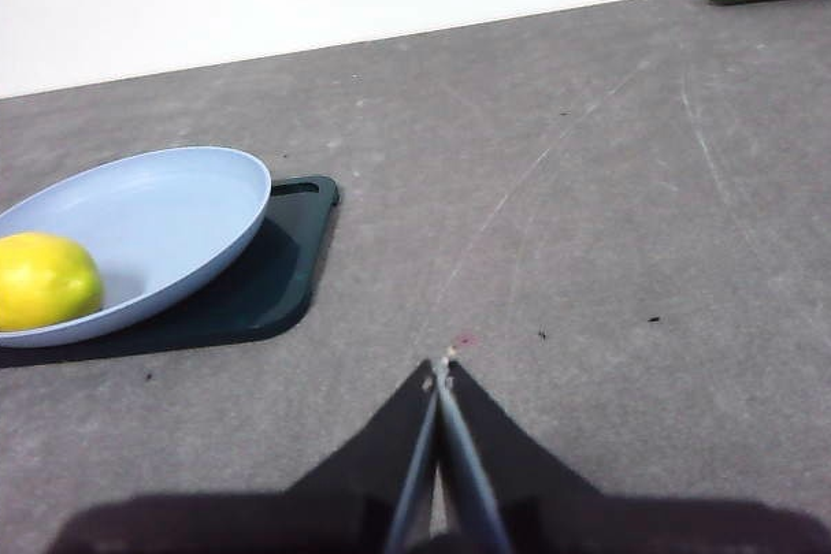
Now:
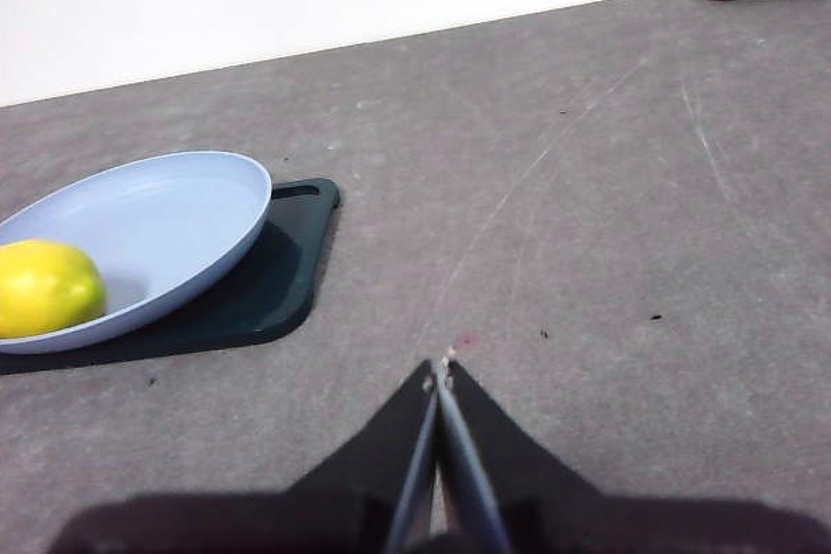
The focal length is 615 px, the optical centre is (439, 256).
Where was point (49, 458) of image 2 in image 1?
[45, 452]
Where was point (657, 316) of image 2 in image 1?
[655, 318]
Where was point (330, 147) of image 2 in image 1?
[330, 144]
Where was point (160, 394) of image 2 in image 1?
[157, 390]
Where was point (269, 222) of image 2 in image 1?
[267, 219]
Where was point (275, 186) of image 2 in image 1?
[275, 183]
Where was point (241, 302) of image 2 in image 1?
[239, 299]
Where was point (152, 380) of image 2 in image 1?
[149, 376]
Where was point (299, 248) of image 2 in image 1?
[297, 245]
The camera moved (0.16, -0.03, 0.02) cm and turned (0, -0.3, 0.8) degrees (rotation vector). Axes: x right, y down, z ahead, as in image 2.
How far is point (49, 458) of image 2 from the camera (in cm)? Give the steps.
Match in image 1: (45, 452)
Lens distortion: small
Corrected for the turn = (45, 452) rotated by (0, 0.3, -0.8) degrees = (52, 457)
Shift in x = 52 - 49 = 3 px, too small to triangulate
Depth ≈ 28.4 cm
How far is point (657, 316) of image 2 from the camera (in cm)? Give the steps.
Match in image 1: (655, 318)
Lens distortion: small
Corrected for the turn = (655, 318) rotated by (0, 0.3, -0.8) degrees = (659, 315)
Shift in x = 659 - 657 = 2 px, too small to triangulate
Depth ≈ 29.2 cm
